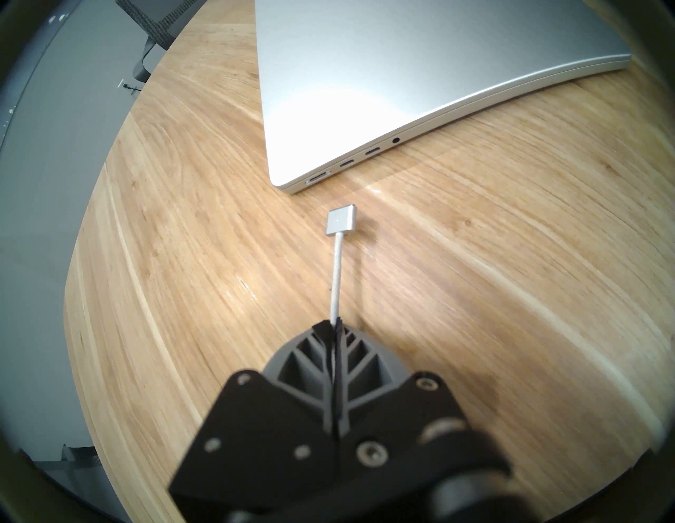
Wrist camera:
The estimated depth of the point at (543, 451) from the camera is 8 cm.
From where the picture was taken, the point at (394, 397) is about 7 cm away.
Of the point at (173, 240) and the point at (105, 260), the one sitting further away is the point at (105, 260).
